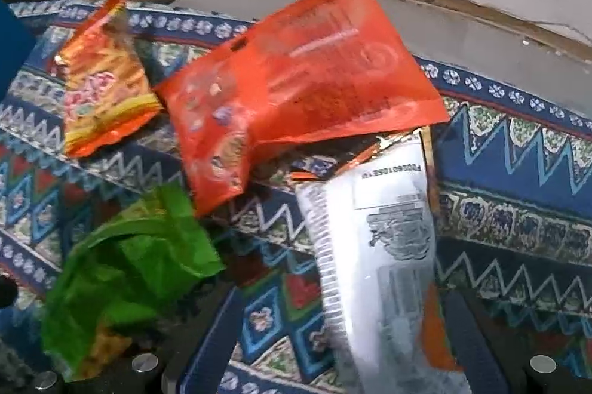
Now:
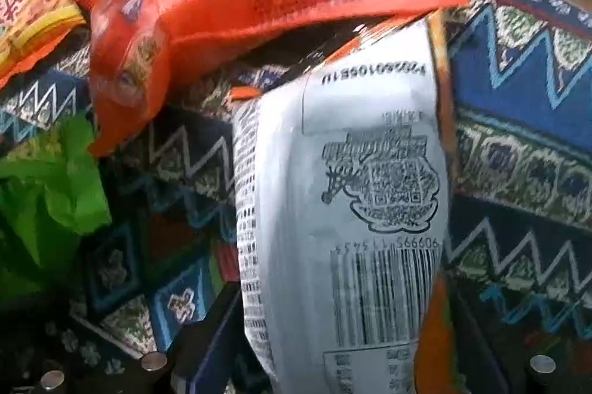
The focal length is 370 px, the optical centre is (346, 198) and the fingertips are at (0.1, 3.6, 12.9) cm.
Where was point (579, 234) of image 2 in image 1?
[531, 259]
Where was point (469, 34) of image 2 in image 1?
[450, 129]
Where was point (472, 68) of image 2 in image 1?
[452, 153]
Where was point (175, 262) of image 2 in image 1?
[256, 289]
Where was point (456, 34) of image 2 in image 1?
[441, 130]
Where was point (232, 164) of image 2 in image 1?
[300, 223]
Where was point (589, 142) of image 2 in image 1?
[537, 195]
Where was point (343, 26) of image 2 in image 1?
[369, 135]
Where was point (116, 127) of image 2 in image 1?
[212, 198]
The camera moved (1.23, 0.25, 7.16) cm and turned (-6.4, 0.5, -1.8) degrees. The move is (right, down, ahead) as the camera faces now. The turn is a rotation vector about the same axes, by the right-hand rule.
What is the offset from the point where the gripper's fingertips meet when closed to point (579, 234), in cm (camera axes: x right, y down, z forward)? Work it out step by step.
Same point in image 1: (531, 259)
Lens distortion: too large to triangulate
Depth ≈ 12.4 cm
Right of the camera ≈ 9.2 cm
Down from the camera ≈ 1.4 cm
Offset = (right, down, depth) - fingertips = (9.2, 1.4, 12.4) - (0.1, 3.6, 12.9) = (9.1, -2.2, -0.5) cm
If I closed now, would that point be between the fingertips? no
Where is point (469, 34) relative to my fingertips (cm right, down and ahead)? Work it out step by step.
Same point in image 1: (450, 129)
Lens distortion: too large to triangulate
Depth ≈ 12.5 cm
Right of the camera ≈ 4.7 cm
Down from the camera ≈ -6.2 cm
Offset = (right, down, depth) - fingertips = (4.7, -6.2, 12.5) - (0.1, 3.6, 12.9) = (4.6, -9.8, -0.4) cm
If I closed now, would that point be between the fingertips? no
